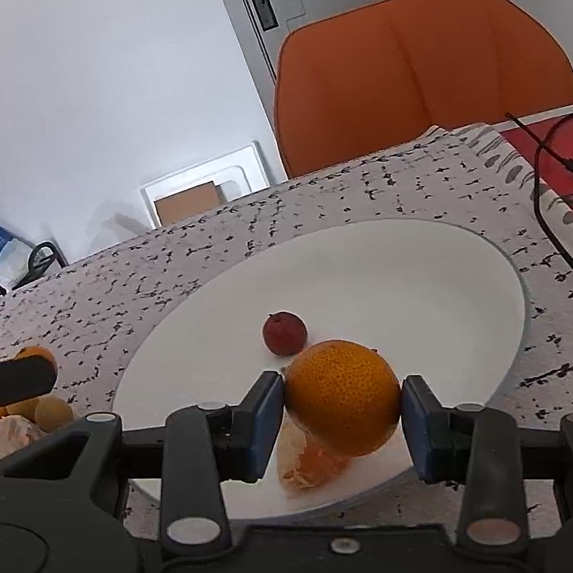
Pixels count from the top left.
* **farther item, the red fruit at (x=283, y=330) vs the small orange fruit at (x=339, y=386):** the red fruit
